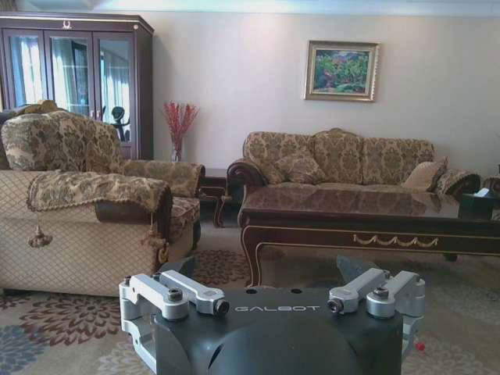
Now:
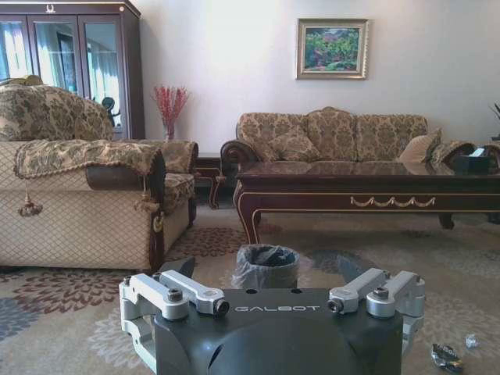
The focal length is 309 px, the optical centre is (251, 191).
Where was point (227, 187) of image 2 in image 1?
[233, 203]
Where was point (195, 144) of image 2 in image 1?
[202, 166]
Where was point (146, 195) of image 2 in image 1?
[153, 231]
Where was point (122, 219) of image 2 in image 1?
[128, 249]
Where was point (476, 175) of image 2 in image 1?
[480, 218]
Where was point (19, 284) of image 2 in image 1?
[25, 310]
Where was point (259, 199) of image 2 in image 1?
[263, 233]
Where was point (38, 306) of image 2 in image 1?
[44, 337]
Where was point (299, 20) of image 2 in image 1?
[310, 42]
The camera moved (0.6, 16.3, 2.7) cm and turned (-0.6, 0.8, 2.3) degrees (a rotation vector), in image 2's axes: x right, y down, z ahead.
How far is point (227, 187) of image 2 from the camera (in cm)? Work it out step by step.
Same point in image 1: (233, 203)
Lens distortion: small
With the camera's turn undone = (233, 203) rotated by (0.6, -0.8, -2.3) degrees = (229, 201)
Parallax in y = 201 - 187 = 14 px
Pixels from centre = 201 - 191 = 10 px
Depth = (focal length * move down - pixels from centre * move ahead) / parallax = (309 * 16.3 - 10 * 2.7) / 14 = (5036.7 - 27) / 14 = 5009.7 / 14 = 357.8 cm
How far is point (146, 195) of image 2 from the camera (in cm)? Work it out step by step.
Same point in image 1: (153, 231)
Lens distortion: small
With the camera's turn undone = (153, 231) rotated by (0.6, -0.8, -2.3) degrees = (150, 232)
Parallax in y = 232 - 195 = 37 px
Pixels from centre = 232 - 191 = 41 px
Depth = (focal length * move down - pixels from centre * move ahead) / parallax = (309 * 16.3 - 41 * 2.7) / 37 = (5036.7 - 110.7) / 37 = 4926 / 37 = 133.1 cm
